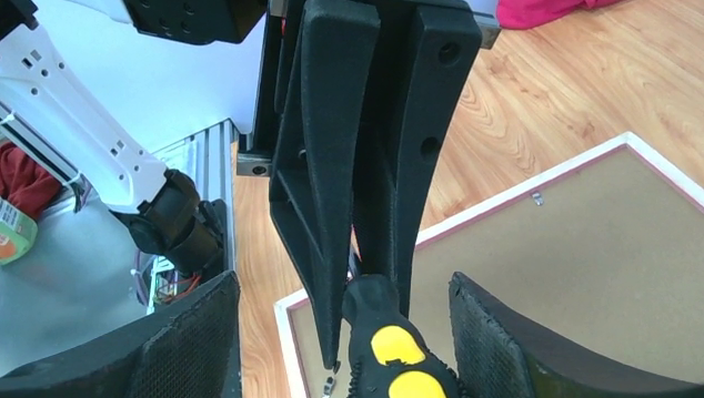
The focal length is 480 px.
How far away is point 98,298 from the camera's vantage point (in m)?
0.68

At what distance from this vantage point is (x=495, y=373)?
9.2 cm

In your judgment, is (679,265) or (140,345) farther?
(679,265)

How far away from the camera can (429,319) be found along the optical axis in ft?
1.51

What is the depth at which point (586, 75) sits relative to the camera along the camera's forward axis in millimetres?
614

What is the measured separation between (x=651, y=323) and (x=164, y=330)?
41.5 cm

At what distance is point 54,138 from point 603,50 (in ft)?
2.14

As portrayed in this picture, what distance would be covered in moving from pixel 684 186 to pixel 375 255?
419 mm

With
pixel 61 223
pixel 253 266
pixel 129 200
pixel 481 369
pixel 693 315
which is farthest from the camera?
pixel 61 223

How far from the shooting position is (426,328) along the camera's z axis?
45.6cm

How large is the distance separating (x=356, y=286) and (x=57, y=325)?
0.67 metres

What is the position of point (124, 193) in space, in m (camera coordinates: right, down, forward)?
(-0.234, -0.005, 0.496)

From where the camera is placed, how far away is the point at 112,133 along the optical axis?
474 millimetres

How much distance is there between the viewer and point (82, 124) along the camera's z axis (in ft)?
1.47

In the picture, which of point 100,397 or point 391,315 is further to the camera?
point 391,315

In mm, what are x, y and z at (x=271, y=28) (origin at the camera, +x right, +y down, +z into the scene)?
(-28, -59, 169)

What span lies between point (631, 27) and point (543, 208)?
333mm

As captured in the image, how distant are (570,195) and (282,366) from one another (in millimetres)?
352

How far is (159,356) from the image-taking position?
0.09 m

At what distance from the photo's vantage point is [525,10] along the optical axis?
71.5cm

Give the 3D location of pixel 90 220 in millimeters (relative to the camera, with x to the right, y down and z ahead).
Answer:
(-443, 36, 815)

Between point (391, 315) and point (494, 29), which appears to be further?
point (494, 29)

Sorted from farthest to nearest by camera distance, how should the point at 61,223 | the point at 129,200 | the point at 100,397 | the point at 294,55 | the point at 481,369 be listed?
the point at 61,223
the point at 129,200
the point at 294,55
the point at 481,369
the point at 100,397
